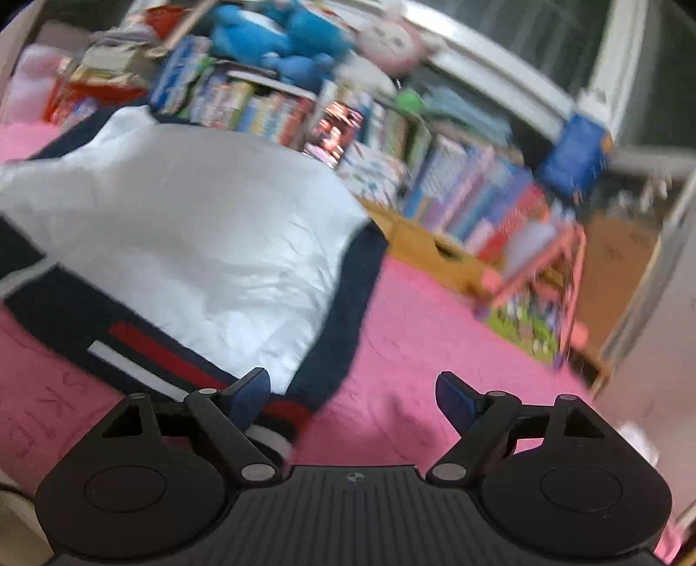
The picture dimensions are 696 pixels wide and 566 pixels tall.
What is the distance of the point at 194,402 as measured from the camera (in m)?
0.083

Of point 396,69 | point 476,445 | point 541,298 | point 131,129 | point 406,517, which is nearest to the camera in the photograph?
point 406,517

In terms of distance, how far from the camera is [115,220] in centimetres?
20.1

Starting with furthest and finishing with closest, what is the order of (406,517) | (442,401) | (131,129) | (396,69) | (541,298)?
1. (396,69)
2. (541,298)
3. (131,129)
4. (442,401)
5. (406,517)

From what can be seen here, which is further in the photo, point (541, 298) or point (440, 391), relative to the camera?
point (541, 298)

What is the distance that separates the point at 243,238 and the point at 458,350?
24.8cm

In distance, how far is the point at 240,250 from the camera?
0.842 feet

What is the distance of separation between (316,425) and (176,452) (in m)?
0.101

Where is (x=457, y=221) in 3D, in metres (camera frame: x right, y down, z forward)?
(0.209, -0.162, 0.635)

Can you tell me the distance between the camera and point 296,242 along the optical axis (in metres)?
0.286

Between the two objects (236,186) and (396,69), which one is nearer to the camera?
(236,186)

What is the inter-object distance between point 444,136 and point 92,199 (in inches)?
24.17

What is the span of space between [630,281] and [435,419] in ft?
1.674

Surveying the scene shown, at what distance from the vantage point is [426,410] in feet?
0.682

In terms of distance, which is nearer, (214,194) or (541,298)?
(214,194)

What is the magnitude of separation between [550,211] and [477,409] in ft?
2.081

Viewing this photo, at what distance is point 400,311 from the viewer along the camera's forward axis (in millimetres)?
373

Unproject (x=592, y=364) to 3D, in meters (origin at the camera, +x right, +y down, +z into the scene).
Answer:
(0.429, 0.115, 0.469)

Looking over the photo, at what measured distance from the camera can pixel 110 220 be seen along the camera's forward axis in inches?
7.78

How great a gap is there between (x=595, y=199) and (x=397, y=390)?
2.240 ft

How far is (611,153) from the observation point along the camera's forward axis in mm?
538

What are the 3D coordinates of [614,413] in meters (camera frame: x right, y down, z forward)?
(0.426, 0.186, 0.387)

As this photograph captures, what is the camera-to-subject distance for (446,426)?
0.654ft
